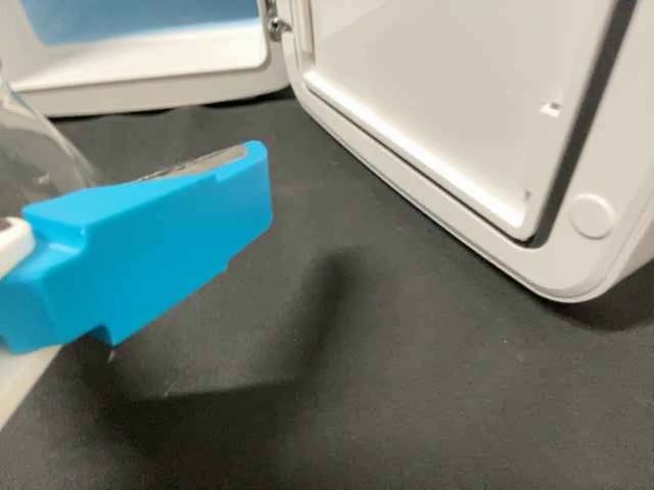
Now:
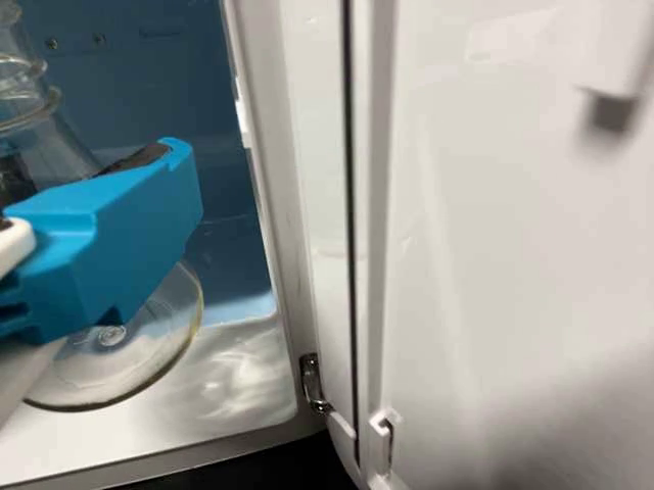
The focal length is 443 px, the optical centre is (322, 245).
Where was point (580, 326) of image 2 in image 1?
out of view
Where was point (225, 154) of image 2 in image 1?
out of view
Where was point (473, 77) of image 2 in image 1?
out of view
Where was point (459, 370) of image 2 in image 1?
out of view
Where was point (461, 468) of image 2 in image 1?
out of view
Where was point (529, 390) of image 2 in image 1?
out of view
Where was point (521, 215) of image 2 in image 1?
out of view
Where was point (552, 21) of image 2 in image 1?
out of view
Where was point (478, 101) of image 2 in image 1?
out of view
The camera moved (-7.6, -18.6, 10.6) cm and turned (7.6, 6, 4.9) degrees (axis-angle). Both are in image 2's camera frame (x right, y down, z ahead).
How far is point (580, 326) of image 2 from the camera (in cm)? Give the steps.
Match in image 1: out of view, so can't triangulate
Depth by eye ≈ 9.0 cm
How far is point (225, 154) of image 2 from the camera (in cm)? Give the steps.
Match in image 1: out of view, so can't triangulate
Depth by eye ≈ 38.4 cm
